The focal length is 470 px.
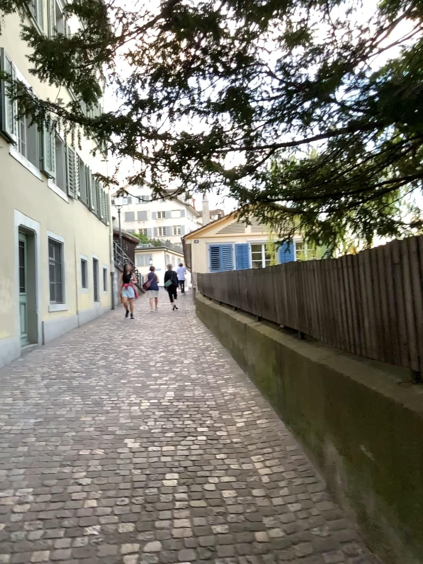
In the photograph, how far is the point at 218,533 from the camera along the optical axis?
2.51 metres

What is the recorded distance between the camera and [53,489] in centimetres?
299

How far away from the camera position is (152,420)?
4.29 m

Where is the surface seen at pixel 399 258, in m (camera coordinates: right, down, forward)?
(0.87, -0.08, 2.16)

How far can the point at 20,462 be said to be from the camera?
3398mm

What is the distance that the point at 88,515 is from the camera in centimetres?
268

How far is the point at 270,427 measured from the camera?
3996 mm

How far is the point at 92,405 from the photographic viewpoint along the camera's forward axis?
15.5 ft

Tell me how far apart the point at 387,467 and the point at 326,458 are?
96 cm

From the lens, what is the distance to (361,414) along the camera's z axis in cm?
231

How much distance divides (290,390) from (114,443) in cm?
148

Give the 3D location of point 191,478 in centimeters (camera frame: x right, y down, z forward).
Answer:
(-13, 136, 317)

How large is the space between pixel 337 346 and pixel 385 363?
0.70 metres

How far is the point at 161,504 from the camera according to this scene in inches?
111

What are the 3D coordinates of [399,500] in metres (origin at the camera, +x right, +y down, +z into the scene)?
(0.77, 0.91, 1.91)

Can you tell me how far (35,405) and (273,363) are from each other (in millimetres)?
2405

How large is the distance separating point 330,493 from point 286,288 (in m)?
1.87
